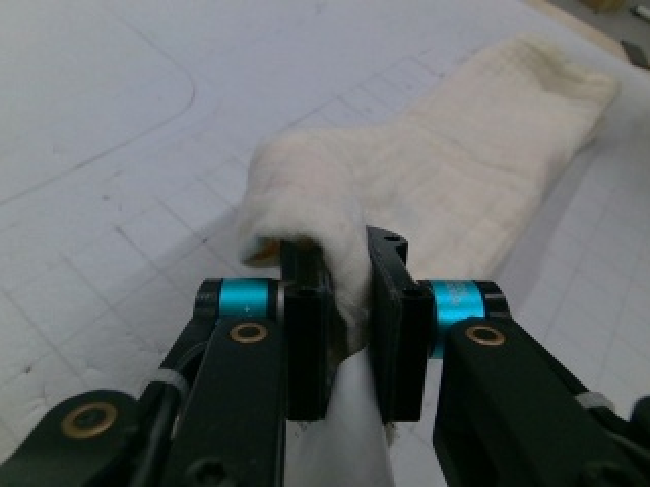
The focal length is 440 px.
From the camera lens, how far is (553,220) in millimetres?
227

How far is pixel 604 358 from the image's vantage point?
0.18 m

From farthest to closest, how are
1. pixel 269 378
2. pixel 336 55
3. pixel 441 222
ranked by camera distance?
1. pixel 336 55
2. pixel 441 222
3. pixel 269 378

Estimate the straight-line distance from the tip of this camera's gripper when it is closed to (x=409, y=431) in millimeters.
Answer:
56

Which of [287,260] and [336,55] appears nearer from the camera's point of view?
[287,260]

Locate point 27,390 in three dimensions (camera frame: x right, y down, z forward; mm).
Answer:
(-82, 41, 116)

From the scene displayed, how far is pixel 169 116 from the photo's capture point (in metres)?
0.19

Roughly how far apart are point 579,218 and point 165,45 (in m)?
0.23

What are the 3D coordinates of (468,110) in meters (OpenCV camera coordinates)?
(0.073, -0.068, 0.231)

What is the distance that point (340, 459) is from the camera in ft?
0.26

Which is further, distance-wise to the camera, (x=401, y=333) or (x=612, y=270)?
(x=612, y=270)

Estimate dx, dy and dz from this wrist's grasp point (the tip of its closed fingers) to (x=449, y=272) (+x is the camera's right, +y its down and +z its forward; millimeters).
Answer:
(42, 3, 48)

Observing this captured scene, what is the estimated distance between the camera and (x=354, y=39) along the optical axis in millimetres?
277

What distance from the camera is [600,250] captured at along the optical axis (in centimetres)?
22.3

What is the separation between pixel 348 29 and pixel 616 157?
0.18m

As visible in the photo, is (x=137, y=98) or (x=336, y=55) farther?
(x=336, y=55)

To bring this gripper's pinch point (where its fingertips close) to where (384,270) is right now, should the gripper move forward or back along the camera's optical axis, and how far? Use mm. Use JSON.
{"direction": "back", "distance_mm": 24}

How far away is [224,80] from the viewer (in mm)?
218

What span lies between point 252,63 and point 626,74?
31.4 centimetres

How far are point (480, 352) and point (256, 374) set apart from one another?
3.3 centimetres

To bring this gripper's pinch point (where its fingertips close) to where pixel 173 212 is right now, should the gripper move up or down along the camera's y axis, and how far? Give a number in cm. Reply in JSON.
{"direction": "up", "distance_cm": 1.9}

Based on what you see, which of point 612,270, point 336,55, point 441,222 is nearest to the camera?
point 441,222

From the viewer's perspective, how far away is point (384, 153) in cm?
19.0

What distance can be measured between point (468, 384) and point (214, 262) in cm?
11.0

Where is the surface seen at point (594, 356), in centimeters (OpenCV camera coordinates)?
(10.7, 4.5, 18.2)

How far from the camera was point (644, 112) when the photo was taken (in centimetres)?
33.4

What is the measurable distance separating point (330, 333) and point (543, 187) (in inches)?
6.60
